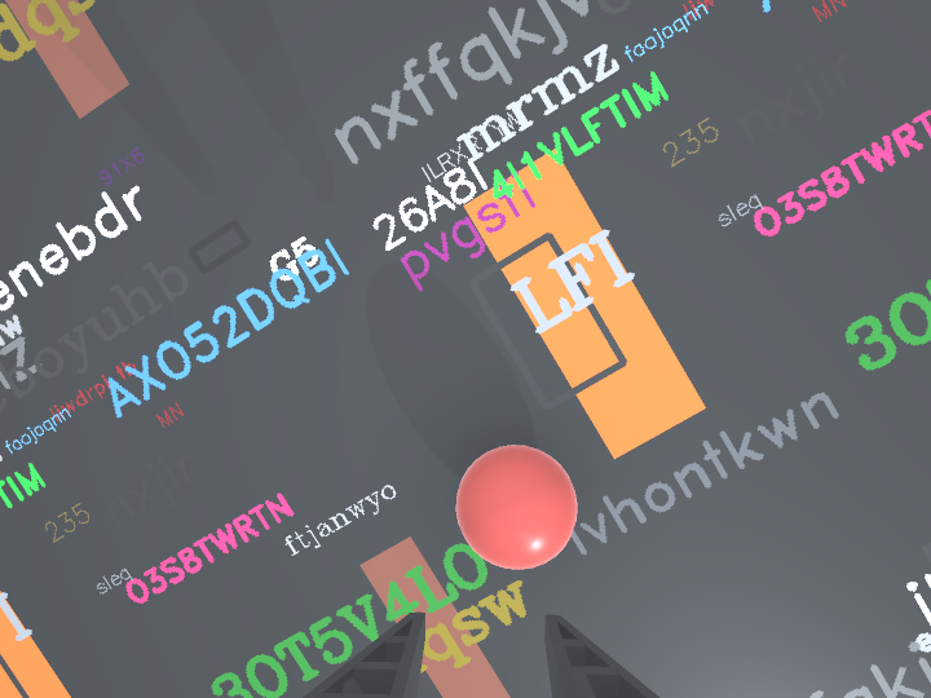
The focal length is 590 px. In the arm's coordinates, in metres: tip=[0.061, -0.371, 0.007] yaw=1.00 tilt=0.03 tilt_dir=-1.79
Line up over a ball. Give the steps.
Ball: pixel (516, 507)
Going straight down, the gripper lands at: (488, 560)
Offset right in the image ≈ 0.008 m
Offset up in the image ≈ 0.023 m
Image right, in the arm's axes = (cos(yaw), sin(yaw)) = (cos(1.00), sin(1.00)) = (0.540, 0.841)
Image up, in the arm's axes = (-sin(yaw), cos(yaw)) = (-0.841, 0.540)
Move = offset right × image right + offset up × image up = 0.008 × (0.540, 0.841) + 0.023 × (-0.841, 0.540) = (-0.015, 0.019) m
Goal = tip + move = (0.061, -0.371) + (-0.015, 0.019) = (0.046, -0.352) m
Length of the move = √((-0.015)² + 0.019²) = 0.024 m
Lined up already (within 0.02 m)? 0.024 ≥ 0.02, so no
